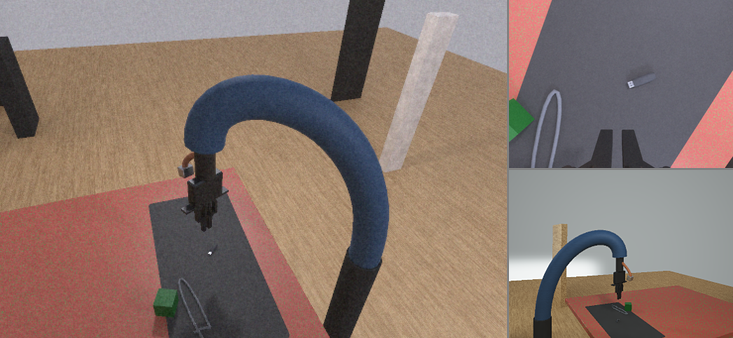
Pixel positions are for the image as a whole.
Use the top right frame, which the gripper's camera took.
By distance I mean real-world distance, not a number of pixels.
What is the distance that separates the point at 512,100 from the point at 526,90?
0.023 meters

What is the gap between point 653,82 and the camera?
23.5 centimetres

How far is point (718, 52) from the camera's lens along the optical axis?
22.5 centimetres

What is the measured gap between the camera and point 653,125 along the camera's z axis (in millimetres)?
250

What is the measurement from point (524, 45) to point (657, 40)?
0.557ft

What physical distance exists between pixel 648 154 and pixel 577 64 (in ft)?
0.536

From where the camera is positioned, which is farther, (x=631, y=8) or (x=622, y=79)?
(x=622, y=79)

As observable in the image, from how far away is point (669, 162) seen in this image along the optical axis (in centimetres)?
26.4

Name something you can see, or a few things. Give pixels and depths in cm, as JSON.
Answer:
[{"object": "plug", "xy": [641, 80], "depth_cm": 22.6}]

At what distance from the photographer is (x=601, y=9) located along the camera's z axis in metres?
0.214

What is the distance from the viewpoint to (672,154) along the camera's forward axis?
26.0 centimetres

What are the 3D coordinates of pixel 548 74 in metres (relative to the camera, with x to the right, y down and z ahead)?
(-0.096, -0.013, 0.234)

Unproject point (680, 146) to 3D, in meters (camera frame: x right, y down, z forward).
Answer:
(0.084, 0.089, 0.257)

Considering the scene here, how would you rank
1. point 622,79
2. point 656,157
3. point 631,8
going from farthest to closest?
1. point 656,157
2. point 622,79
3. point 631,8

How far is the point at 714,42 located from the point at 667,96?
0.291 feet

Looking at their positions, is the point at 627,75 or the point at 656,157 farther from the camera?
the point at 656,157

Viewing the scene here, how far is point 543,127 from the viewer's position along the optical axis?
0.253m

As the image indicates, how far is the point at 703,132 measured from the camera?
252 mm
